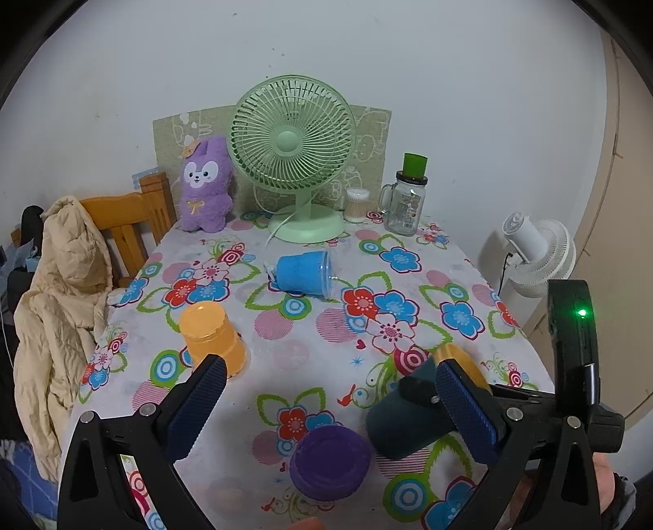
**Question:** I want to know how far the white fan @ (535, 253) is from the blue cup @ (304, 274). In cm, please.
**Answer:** Roughly 72.9 cm

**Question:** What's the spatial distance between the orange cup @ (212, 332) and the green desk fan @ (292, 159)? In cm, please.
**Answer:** Roughly 29.6 cm

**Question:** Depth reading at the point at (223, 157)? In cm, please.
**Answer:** Roughly 48.7 cm

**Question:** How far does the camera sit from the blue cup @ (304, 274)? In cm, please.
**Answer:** Roughly 35.5 cm

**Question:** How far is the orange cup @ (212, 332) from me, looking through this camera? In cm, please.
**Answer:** Roughly 22.4 cm

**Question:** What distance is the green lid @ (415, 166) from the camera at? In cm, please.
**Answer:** Roughly 47.8 cm

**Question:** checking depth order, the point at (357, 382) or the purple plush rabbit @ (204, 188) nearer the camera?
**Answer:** The point at (357, 382)

